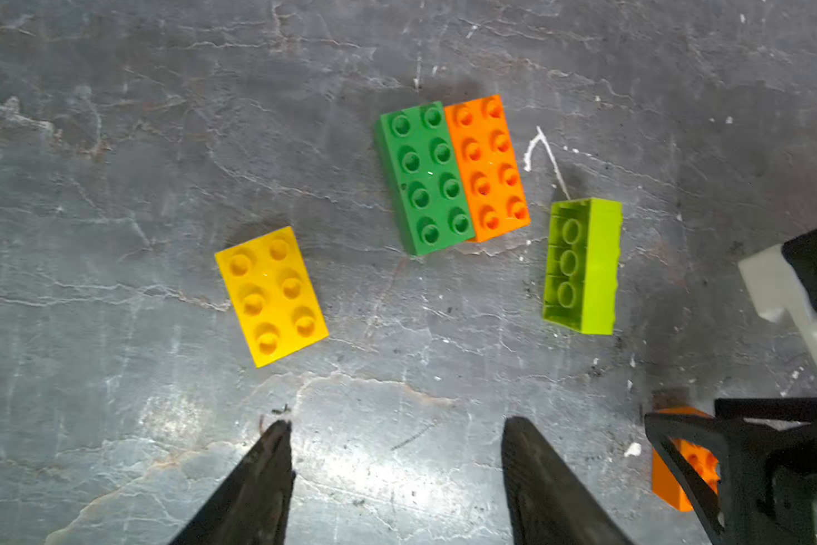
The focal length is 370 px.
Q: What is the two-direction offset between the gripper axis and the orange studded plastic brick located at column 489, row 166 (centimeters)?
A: right: 4.4, up: 3.2
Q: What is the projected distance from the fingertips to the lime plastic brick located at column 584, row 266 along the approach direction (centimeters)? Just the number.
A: 10.0
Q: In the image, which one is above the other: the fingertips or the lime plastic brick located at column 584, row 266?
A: the lime plastic brick located at column 584, row 266
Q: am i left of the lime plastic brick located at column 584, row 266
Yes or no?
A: yes
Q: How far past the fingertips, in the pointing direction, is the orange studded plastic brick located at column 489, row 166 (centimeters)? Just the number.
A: 11.7
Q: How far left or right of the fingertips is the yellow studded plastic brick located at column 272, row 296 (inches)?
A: left: 2.1
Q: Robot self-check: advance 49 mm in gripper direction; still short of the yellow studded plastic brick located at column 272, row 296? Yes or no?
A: yes
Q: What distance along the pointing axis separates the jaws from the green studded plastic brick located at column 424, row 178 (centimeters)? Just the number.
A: 10.6
